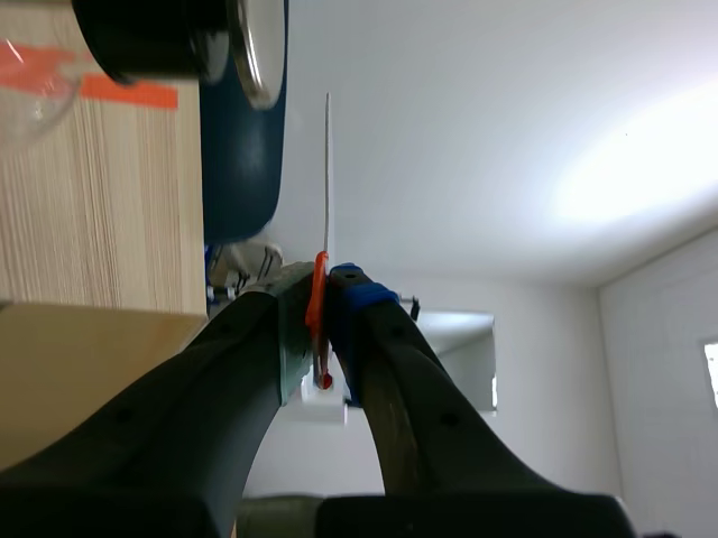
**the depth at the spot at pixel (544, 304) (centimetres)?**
approx. 256.9 centimetres

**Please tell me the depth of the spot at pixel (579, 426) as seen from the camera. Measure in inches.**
approx. 92.6 inches

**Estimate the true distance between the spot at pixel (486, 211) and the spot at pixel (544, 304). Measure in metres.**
approx. 1.007 metres

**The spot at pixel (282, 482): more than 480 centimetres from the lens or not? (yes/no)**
no

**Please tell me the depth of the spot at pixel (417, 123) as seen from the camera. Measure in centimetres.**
approx. 138.0 centimetres

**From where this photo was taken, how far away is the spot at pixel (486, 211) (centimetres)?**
approx. 185.2 centimetres

